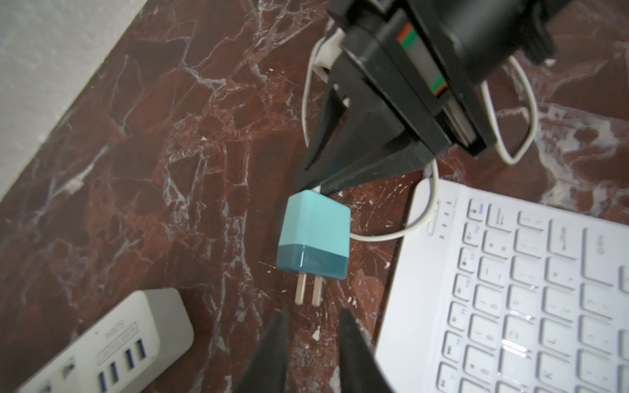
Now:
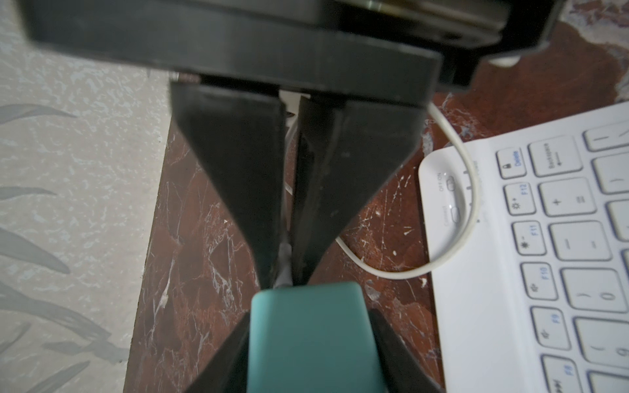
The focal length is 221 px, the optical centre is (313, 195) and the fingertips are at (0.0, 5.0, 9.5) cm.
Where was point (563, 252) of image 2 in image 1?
[482, 275]
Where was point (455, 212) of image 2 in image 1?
[431, 225]
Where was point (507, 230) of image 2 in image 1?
[457, 251]
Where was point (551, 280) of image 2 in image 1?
[470, 289]
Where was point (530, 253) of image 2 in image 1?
[465, 269]
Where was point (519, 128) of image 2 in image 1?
[488, 190]
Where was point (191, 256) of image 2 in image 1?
[139, 154]
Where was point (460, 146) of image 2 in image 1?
[450, 183]
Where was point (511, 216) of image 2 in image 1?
[463, 243]
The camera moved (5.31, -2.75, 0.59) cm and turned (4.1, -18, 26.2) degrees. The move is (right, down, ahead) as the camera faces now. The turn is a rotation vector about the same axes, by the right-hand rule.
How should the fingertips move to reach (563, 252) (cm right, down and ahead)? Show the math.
In image 1: (482, 275)
Lens distortion: small
Corrected for the turn = (482, 275) rotated by (-4.1, 18, -26.2) degrees = (674, 189)
Parallax in x = 674 − 563 = 111 px
Pixels from centre = 674 − 313 = 361 px
Depth = (focal length × move right − pixels from centre × move ahead) / parallax = (221 × 5.31 − 361 × 0.59) / 111 = (1173.51 − 212.99) / 111 = 960.52 / 111 = 8.7 cm
Right of the camera = (x − centre x) × depth / focal length = (563 − 313) × 8.7 / 221 = 9.8 cm
Down from the camera = (y − centre y) × depth / focal length = (252 − 195) × 8.7 / 221 = 2.2 cm
Offset = (right, down, depth) − fingertips = (9.8, 2.2, 8.7) − (0.0, 5.0, 9.5) = (9.8, -2.8, -0.8) cm
Is that point where the fingertips would close? no
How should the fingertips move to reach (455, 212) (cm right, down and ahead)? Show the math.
In image 1: (431, 225)
Lens distortion: small
Corrected for the turn = (431, 225) rotated by (-4.1, 18, -26.2) degrees = (547, 162)
Parallax in x = 547 − 455 = 92 px
Pixels from centre = 547 − 313 = 234 px
Depth = (focal length × move right − pixels from centre × move ahead) / parallax = (221 × 5.31 − 234 × 0.59) / 92 = (1173.51 − 138.06) / 92 = 1035.45 / 92 = 11.3 cm
Right of the camera = (x − centre x) × depth / focal length = (455 − 313) × 11.3 / 221 = 7.3 cm
Down from the camera = (y − centre y) × depth / focal length = (212 − 195) × 11.3 / 221 = 0.9 cm
Offset = (right, down, depth) − fingertips = (7.3, 0.9, 11.3) − (0.0, 5.0, 9.5) = (7.3, -4.1, 1.8) cm
Is that point where the fingertips would close? no
